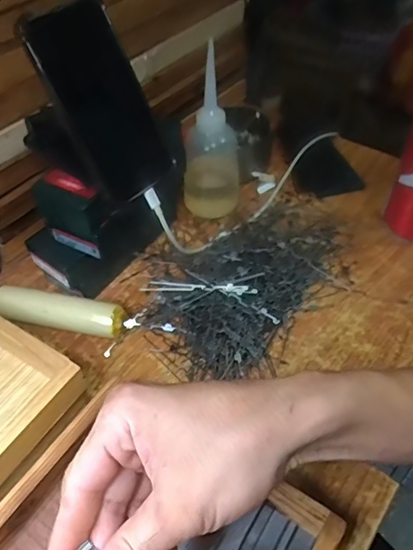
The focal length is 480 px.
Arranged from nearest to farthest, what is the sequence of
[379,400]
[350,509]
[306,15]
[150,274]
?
[379,400], [350,509], [150,274], [306,15]

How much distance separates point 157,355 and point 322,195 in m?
0.289

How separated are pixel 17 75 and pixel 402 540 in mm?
1096

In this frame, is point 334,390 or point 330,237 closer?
point 334,390

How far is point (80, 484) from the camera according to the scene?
0.765 feet

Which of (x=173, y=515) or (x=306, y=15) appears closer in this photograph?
(x=173, y=515)

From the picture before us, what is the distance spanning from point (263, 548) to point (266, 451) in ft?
0.491

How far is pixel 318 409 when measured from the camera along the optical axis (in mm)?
224

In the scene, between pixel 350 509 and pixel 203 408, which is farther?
pixel 350 509

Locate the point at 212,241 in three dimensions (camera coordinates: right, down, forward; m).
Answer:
(0.006, -0.035, 0.510)

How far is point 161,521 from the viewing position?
0.213 metres

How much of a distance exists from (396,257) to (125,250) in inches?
11.40

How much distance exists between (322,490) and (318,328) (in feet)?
0.485

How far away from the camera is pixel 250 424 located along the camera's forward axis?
217mm

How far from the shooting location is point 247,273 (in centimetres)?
48.3

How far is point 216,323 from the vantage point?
441 millimetres

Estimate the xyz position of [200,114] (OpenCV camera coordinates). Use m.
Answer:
(-0.006, -0.161, 0.484)

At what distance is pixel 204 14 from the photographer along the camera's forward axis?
592 mm

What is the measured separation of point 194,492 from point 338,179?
0.464 metres

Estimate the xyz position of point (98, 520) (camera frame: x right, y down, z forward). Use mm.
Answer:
(-55, 124, 244)

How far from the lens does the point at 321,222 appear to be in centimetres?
55.1

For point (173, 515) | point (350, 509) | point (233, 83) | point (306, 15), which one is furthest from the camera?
point (306, 15)

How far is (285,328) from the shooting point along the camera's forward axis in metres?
0.450
